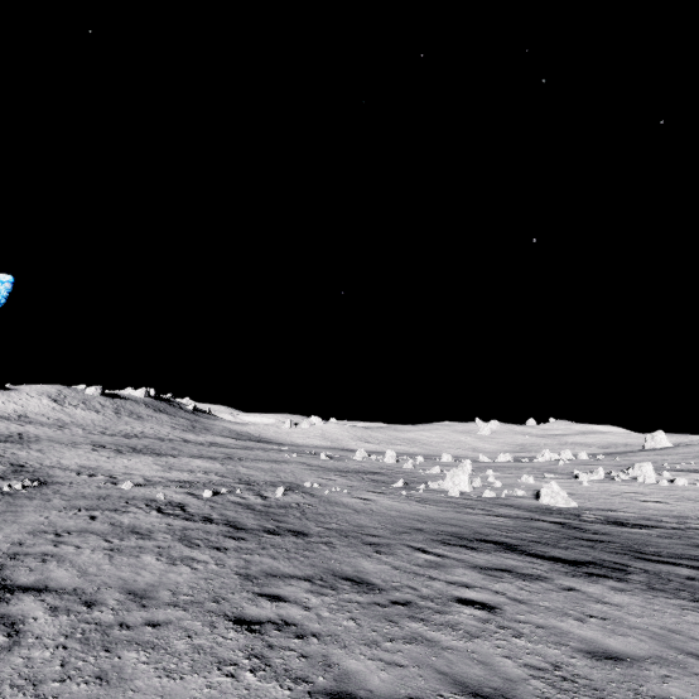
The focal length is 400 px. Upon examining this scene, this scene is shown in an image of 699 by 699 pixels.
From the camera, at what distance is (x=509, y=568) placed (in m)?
10.2

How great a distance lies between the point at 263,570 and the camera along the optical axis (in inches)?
333

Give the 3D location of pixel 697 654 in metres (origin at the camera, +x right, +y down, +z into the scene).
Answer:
(5.28, 4.68, 6.49)

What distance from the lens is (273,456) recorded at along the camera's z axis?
137 ft

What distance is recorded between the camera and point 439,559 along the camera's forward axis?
10417mm

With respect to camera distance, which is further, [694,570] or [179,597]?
[694,570]

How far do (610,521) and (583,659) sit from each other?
50.8 ft

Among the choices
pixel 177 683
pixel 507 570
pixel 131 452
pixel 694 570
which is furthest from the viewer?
pixel 131 452

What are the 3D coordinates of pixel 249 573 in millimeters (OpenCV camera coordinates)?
(-2087, 4627, 8217)

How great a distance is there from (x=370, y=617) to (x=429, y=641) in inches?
41.4

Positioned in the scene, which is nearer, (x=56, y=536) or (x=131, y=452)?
(x=56, y=536)

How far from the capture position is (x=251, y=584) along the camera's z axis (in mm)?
7620

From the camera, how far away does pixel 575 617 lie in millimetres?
7477

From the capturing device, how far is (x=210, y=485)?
2010 cm

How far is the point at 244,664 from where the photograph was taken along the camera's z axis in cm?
499

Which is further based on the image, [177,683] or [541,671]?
[541,671]

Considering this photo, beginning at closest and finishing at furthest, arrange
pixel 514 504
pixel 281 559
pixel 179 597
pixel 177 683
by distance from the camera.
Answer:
pixel 177 683, pixel 179 597, pixel 281 559, pixel 514 504

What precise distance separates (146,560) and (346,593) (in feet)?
14.3

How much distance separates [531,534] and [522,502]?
349 inches

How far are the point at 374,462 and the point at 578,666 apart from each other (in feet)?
129

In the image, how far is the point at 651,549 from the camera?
45.4 feet

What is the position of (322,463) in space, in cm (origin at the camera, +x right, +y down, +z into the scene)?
(-272, 1100, 3841)

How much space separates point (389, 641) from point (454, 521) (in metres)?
10.7
